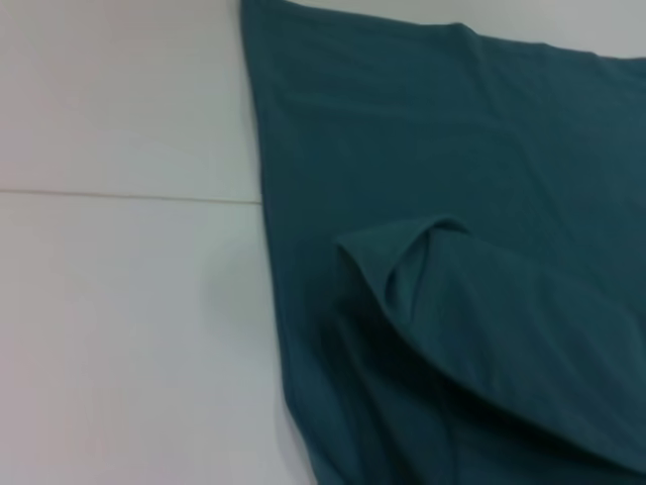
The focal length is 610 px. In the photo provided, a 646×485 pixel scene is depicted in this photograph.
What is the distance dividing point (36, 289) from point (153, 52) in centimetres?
19.6

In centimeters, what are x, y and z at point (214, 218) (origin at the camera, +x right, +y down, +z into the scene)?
(-4.8, -1.3, 28.8)

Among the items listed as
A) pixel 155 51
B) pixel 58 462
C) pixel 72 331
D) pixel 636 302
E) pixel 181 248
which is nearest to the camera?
pixel 58 462

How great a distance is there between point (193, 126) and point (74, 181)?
0.251 ft

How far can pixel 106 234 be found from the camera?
10.44 inches

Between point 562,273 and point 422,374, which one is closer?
point 422,374

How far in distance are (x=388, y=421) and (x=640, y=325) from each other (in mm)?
151

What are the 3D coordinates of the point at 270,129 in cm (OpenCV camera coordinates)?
(-2.6, -6.6, 34.9)

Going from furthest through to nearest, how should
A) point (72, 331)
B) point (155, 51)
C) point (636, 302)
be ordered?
1. point (155, 51)
2. point (636, 302)
3. point (72, 331)

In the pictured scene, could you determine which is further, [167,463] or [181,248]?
[181,248]

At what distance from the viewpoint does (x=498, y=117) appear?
0.42 m

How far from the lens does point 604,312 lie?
0.989ft

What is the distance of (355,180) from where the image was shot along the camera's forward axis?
0.34m

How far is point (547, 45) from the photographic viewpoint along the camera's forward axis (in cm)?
53.2

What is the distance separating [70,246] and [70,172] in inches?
1.88

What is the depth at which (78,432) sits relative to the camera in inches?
7.97

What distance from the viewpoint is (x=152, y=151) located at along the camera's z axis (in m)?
0.31

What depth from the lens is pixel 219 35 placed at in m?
0.41

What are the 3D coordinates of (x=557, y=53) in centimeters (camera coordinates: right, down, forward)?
(20.4, -16.4, 52.6)

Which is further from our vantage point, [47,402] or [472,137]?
[472,137]

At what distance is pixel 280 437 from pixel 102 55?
0.26m

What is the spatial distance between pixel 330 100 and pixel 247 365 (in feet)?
0.68

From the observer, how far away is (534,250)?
0.33 meters
